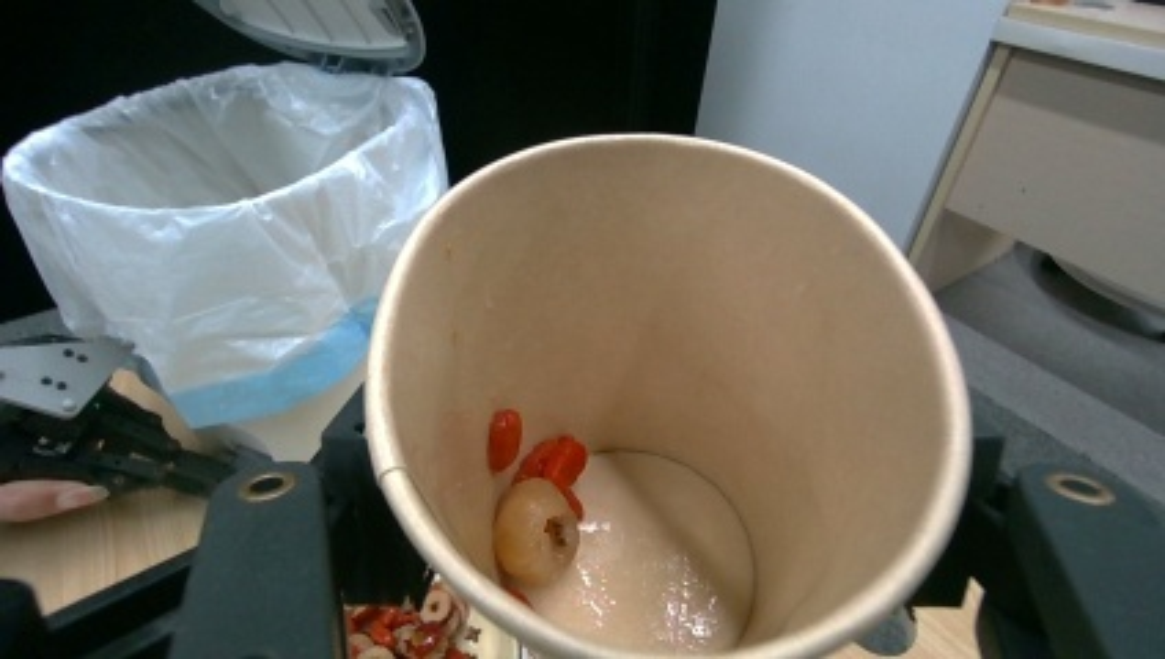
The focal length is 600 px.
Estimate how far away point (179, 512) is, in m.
0.413
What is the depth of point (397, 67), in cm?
40.8
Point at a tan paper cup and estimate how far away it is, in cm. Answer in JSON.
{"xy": [644, 292], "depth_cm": 13.2}
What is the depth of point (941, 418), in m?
0.071
